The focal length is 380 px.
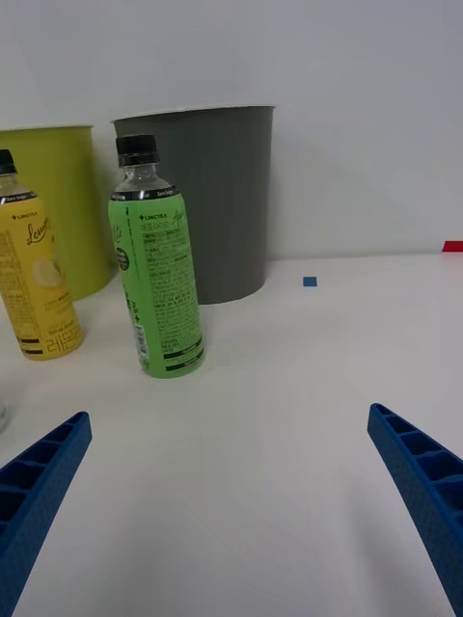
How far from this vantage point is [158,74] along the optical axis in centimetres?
54.1

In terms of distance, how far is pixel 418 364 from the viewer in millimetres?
340

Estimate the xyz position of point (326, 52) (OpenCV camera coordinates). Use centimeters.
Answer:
(13.3, -35.5, 51.7)

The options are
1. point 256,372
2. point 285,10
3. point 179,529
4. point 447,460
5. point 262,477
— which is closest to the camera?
point 447,460

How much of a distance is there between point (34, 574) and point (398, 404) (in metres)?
0.26

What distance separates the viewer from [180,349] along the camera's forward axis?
0.34 m

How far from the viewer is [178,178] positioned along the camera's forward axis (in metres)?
0.42

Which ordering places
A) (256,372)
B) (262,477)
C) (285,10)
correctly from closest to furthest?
(262,477) < (256,372) < (285,10)

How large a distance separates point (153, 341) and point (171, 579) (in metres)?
0.18

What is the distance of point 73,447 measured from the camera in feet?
0.42

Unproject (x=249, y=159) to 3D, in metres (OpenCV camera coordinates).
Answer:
(0.022, -0.172, 0.434)

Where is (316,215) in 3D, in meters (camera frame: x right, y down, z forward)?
(0.142, -0.154, 0.618)

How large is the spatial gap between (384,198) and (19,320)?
1.770 ft

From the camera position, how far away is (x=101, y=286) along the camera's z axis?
58.5 cm

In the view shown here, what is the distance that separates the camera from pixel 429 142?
21.89 inches

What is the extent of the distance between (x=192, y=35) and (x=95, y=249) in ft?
1.08

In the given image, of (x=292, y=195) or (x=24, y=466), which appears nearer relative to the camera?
(x=24, y=466)

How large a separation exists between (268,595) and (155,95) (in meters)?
0.60

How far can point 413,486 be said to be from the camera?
10.7cm

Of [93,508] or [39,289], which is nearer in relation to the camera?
[93,508]

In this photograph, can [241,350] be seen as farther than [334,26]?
No

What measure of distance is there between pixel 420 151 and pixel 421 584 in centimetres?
56.6

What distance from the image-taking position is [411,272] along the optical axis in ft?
1.80
